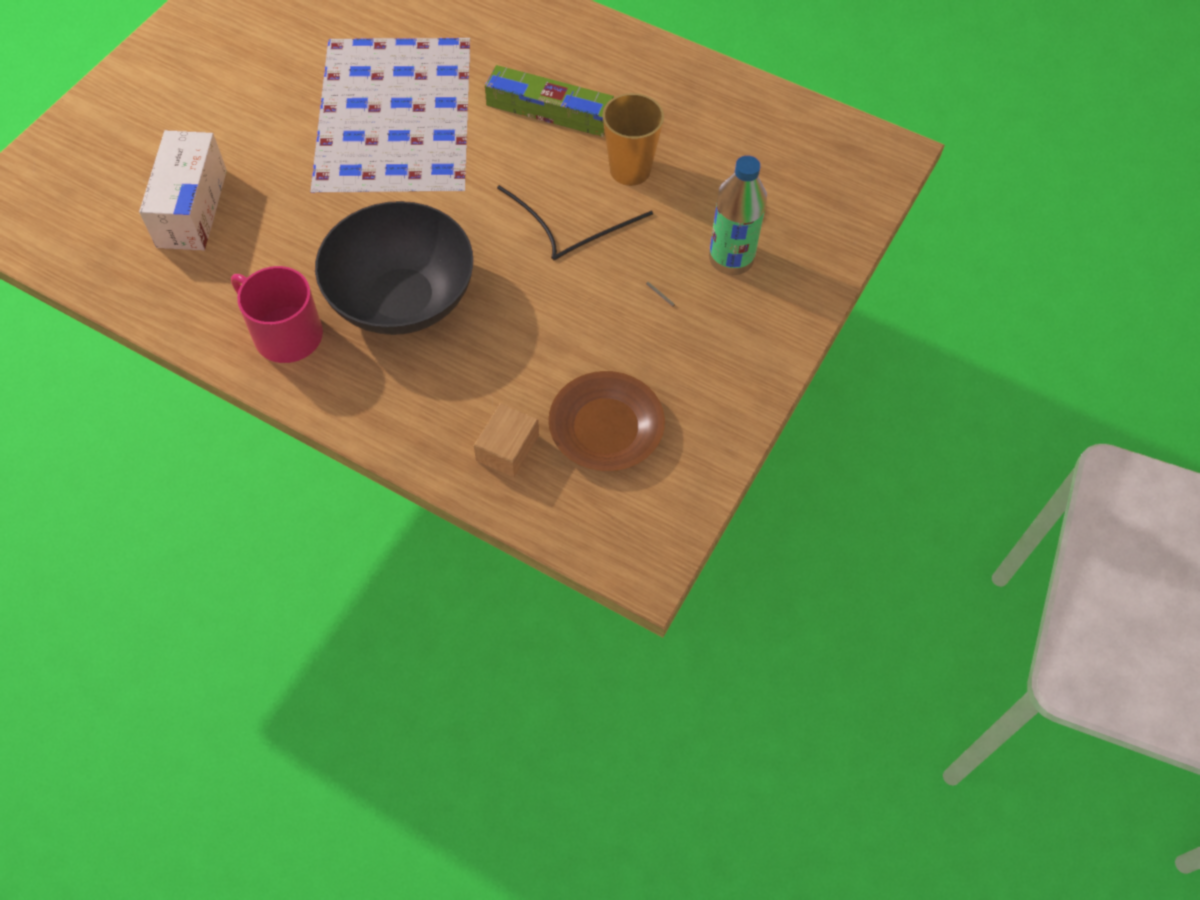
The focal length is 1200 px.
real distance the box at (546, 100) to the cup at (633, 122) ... 0.4 ft
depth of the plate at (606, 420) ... 4.8 ft
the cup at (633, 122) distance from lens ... 5.3 ft
